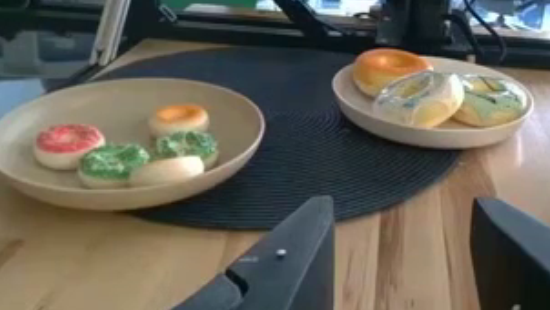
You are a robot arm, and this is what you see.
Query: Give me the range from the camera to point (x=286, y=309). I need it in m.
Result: 0.07 meters.
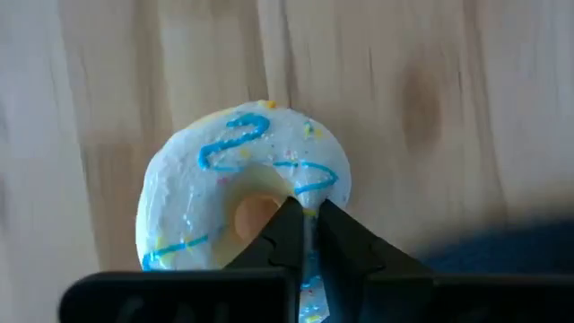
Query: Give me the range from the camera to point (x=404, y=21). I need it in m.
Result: 0.13 meters.
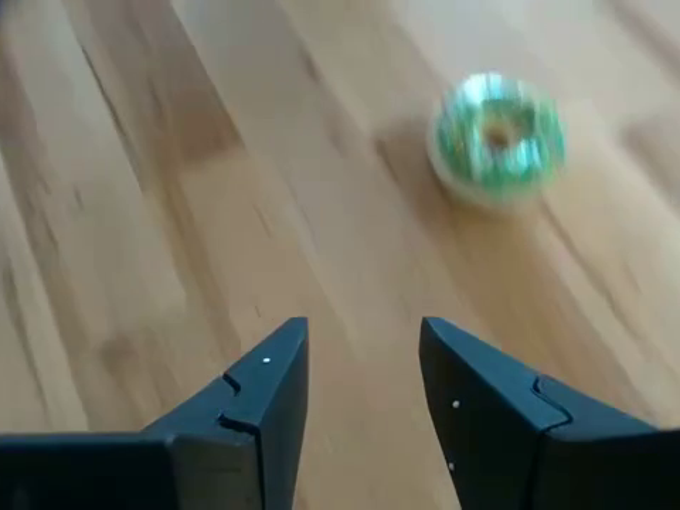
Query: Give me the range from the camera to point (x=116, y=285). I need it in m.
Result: 0.16 meters.
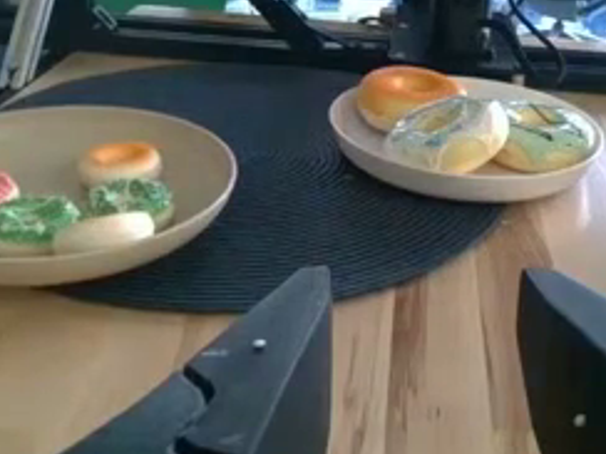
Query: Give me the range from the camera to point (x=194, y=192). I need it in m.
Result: 0.47 meters.
